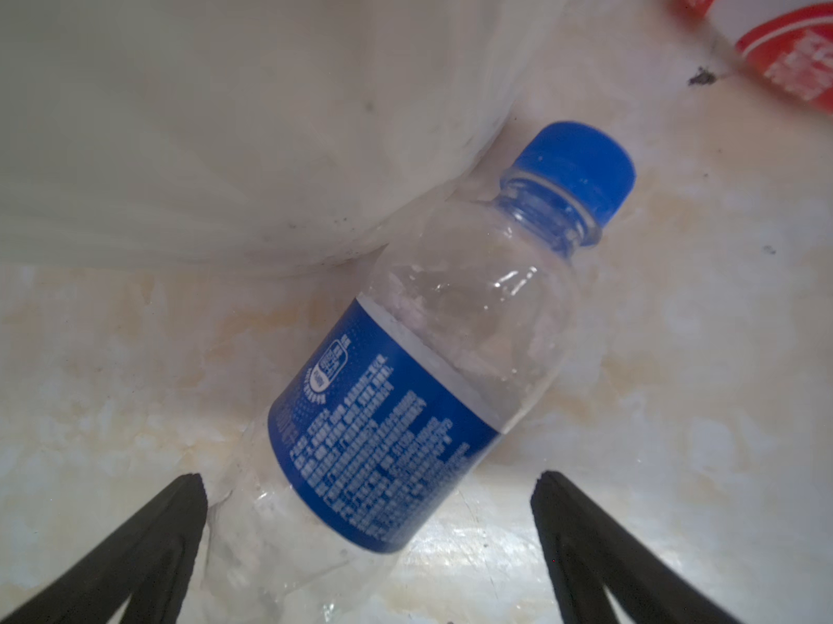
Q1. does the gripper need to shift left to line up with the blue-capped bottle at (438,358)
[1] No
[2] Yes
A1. 1

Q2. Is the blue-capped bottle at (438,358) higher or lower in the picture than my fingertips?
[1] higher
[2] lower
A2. 1

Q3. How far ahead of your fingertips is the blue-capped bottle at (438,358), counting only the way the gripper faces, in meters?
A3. 0.005m

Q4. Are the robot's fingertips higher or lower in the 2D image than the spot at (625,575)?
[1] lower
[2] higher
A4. 2

